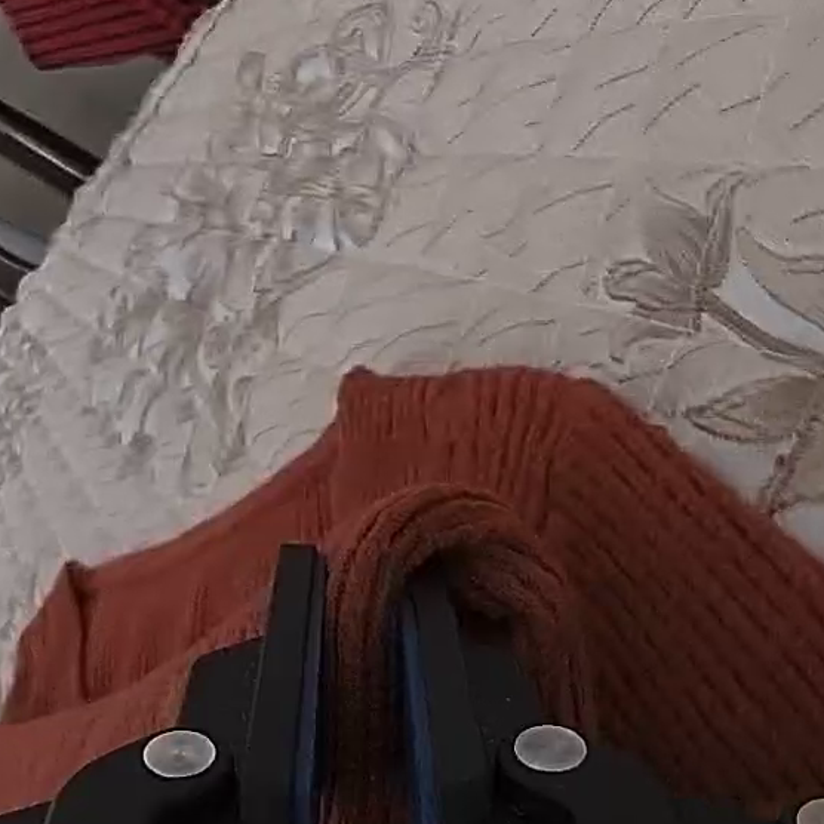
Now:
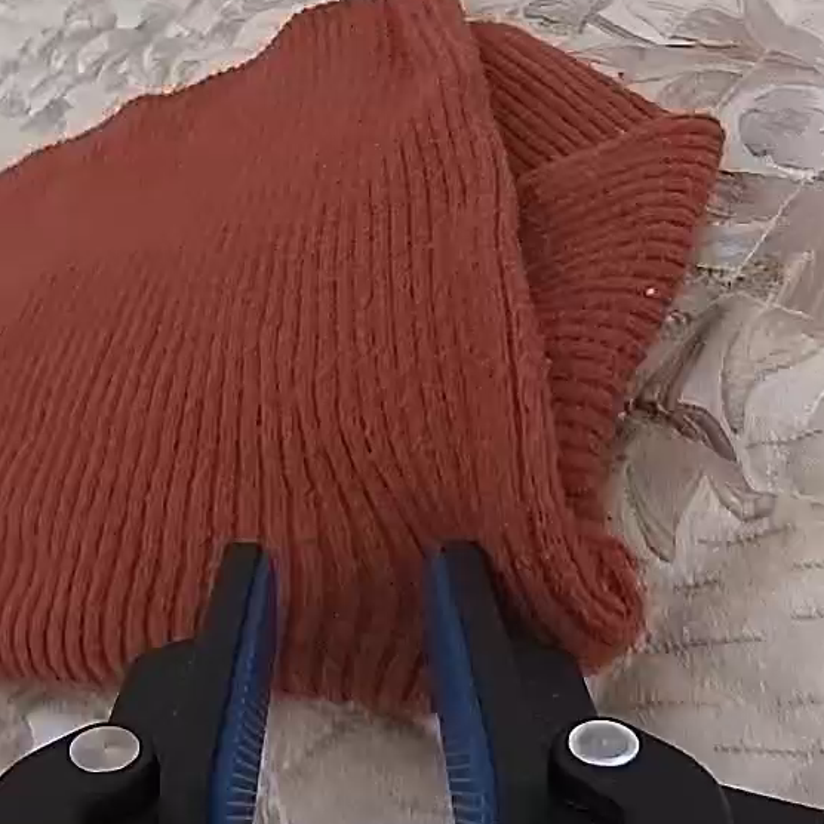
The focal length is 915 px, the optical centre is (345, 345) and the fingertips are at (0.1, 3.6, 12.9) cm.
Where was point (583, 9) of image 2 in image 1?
[690, 280]
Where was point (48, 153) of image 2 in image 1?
[157, 540]
